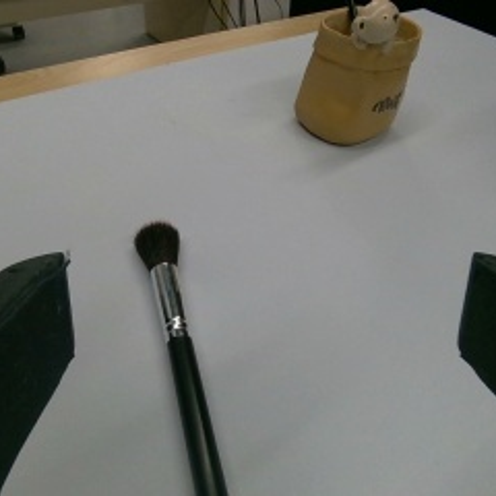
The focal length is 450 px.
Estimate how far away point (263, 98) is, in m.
0.400
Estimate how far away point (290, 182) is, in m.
0.313
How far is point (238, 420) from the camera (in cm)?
19.1
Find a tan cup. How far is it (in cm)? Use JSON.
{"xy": [352, 91], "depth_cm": 32.0}
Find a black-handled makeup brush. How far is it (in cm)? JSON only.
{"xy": [156, 242], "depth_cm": 24.6}
